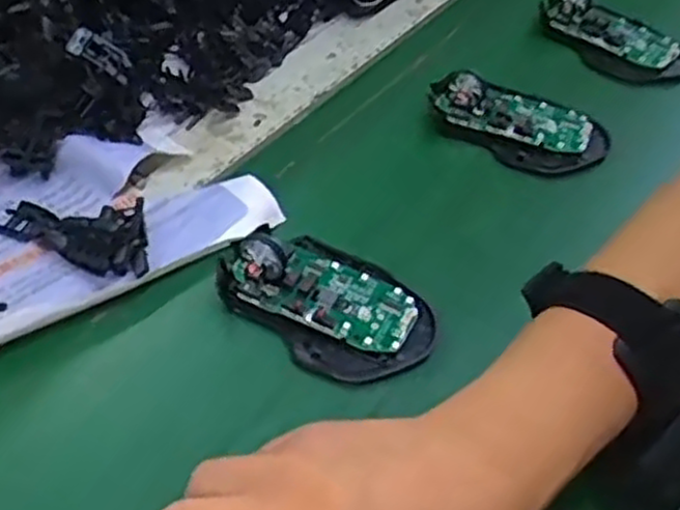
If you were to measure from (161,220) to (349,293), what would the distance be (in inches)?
4.76

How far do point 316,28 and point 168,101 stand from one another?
0.143 m

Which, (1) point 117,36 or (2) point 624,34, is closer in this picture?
(1) point 117,36

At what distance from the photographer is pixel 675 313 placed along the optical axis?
12.40 inches

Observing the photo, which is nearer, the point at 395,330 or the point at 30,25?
the point at 395,330

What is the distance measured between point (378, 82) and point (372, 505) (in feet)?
1.187

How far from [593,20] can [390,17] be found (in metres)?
0.155

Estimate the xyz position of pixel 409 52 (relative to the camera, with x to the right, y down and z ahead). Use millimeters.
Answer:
(52, -153, 604)

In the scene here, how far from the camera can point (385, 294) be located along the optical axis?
0.421m

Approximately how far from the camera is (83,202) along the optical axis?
0.454 metres

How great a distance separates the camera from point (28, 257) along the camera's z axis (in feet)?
1.399

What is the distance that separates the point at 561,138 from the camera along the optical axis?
1.736 feet

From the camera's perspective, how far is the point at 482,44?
61.8cm

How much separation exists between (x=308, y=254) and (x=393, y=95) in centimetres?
17.0

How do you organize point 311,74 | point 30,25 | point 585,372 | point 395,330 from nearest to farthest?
point 585,372 → point 395,330 → point 30,25 → point 311,74

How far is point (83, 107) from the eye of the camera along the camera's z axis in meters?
0.478

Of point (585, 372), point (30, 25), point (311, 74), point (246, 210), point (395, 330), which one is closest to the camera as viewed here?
point (585, 372)

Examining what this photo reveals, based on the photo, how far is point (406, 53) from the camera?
0.604 m

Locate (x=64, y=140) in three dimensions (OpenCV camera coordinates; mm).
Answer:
(-164, -68, 464)

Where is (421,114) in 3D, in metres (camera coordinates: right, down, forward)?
(0.055, -0.095, 0.542)

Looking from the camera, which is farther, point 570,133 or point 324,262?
point 570,133

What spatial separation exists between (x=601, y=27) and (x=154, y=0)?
335 mm

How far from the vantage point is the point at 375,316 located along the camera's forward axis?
410 mm
